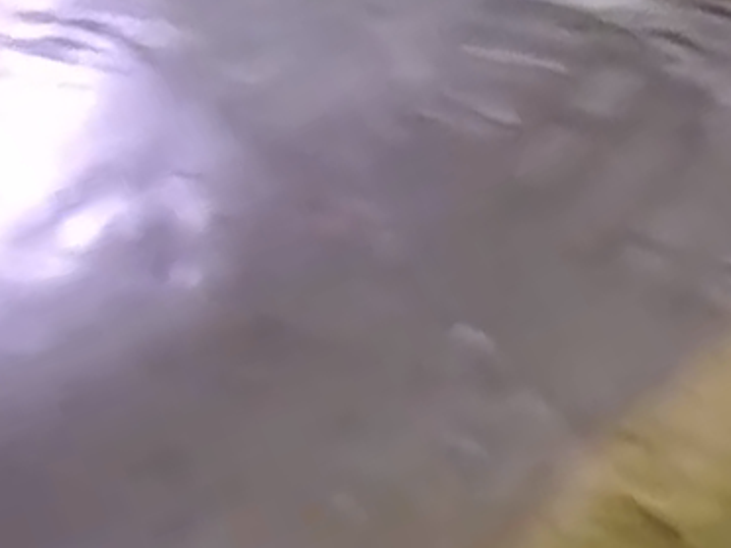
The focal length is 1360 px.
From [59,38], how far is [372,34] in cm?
14.1

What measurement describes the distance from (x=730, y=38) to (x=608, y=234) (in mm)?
117

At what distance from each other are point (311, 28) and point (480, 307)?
0.506 feet

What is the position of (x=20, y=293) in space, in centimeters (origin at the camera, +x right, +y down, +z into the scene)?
(-13.5, 0.8, 52.9)

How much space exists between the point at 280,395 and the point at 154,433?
0.157 ft

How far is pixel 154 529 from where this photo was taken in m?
0.48

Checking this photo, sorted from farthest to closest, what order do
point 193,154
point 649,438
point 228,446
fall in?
1. point 193,154
2. point 228,446
3. point 649,438

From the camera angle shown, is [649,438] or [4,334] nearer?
[649,438]

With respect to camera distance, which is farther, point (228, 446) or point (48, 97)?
point (48, 97)

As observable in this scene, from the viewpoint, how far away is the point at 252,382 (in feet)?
1.67

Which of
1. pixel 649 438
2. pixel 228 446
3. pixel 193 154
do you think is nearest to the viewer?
pixel 649 438

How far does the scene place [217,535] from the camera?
0.48m

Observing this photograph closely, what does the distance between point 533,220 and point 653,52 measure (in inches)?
4.20

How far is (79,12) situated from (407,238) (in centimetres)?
19.2

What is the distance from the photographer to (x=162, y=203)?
21.33 inches

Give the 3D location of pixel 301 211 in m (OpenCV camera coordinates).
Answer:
(-0.026, -0.025, 0.542)

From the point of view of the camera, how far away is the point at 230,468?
0.49m

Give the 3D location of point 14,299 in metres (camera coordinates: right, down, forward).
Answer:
(-0.138, 0.010, 0.528)

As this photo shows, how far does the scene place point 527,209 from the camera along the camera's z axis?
54.5cm

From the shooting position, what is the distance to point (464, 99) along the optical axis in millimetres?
572

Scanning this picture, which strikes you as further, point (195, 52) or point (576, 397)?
point (195, 52)

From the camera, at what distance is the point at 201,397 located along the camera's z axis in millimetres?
507

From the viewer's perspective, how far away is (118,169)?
0.55 m
